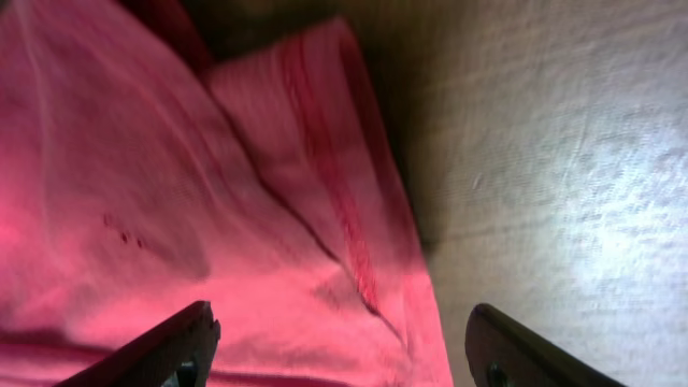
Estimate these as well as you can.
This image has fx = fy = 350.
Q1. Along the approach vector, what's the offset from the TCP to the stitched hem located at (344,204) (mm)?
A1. Around 24mm to go.

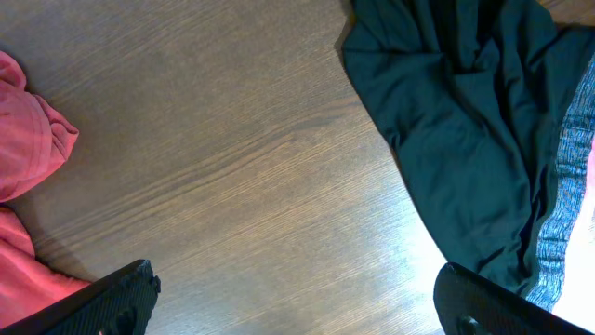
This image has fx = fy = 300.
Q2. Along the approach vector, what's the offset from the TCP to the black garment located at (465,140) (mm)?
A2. Around 247mm to go.

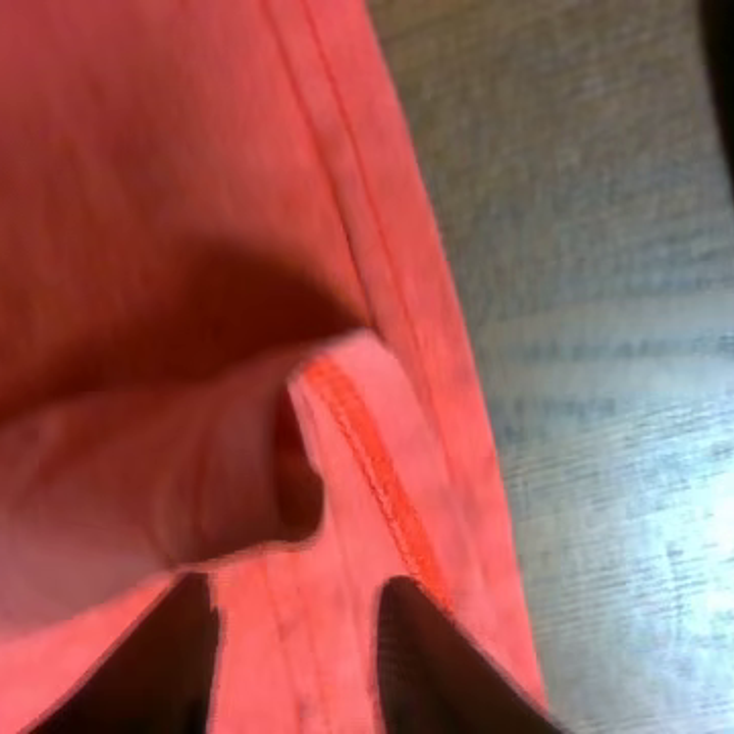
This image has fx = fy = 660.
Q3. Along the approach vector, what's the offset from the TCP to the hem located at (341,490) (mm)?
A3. Around 30mm to go.

